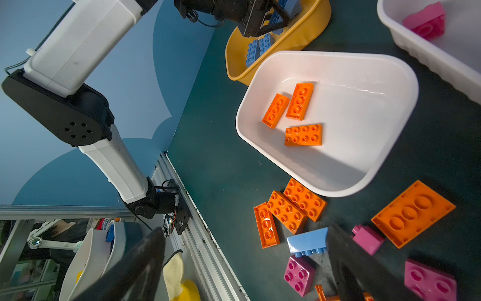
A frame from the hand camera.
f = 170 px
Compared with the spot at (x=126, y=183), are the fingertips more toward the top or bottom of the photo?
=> bottom
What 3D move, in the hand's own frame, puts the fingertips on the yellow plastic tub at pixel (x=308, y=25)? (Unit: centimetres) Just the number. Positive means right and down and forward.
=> [+12.2, -12.1, +29.1]
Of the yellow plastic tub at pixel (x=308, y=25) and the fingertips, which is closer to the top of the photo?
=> the yellow plastic tub at pixel (x=308, y=25)
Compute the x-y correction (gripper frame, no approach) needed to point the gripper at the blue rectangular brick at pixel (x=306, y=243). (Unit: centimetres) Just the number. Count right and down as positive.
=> [+8.8, +13.2]
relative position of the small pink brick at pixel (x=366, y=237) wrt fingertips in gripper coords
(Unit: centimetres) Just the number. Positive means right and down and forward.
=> [+13.8, +8.6, +5.6]
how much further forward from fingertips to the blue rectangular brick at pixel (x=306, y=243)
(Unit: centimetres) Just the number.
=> 8.0
